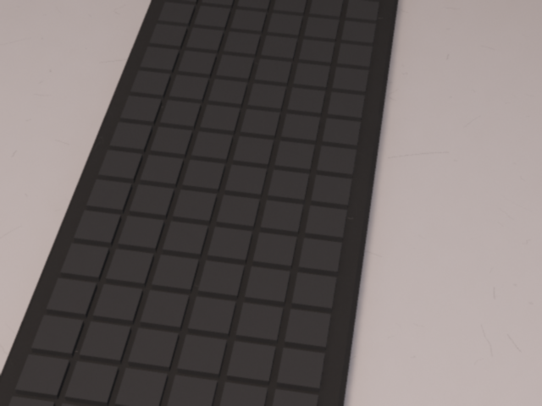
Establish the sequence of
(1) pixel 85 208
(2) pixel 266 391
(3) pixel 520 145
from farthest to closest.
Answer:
(3) pixel 520 145 → (1) pixel 85 208 → (2) pixel 266 391

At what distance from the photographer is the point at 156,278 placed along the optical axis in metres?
0.432

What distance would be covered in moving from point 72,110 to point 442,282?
202mm

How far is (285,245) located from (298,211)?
0.068 feet

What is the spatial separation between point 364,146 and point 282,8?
10.8 cm

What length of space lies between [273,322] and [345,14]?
0.207 metres

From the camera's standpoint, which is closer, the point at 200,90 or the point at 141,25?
the point at 200,90

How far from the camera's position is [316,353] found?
408 mm

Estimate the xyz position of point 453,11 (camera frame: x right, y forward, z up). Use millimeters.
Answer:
(100, 586, 105)

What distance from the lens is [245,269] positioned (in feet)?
1.444

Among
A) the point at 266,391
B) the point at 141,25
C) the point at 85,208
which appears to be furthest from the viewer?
the point at 141,25

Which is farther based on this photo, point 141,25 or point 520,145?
point 141,25

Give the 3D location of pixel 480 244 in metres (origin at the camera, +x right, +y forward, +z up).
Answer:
(0.092, 0.469, -0.018)

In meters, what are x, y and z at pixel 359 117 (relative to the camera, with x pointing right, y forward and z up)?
(0.041, 0.500, 0.040)

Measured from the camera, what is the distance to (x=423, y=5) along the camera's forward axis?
590 mm

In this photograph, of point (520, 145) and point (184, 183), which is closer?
point (184, 183)

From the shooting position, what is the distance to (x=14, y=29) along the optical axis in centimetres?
57.2

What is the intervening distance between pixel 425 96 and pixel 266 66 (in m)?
0.082

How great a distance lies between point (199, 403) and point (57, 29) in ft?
0.856

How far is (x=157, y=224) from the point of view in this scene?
1.485 ft

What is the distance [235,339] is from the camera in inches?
16.36

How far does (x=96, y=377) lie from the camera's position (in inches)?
15.72

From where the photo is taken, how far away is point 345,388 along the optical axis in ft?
1.321
